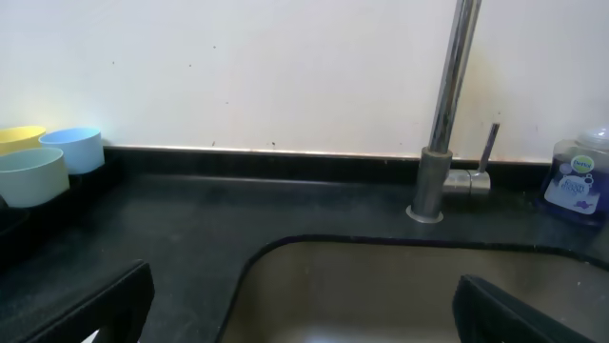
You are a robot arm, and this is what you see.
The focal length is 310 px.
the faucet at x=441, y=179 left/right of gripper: Right.
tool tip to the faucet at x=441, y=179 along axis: 283 mm.
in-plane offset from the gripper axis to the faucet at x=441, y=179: 172 mm to the right, then 119 mm down.
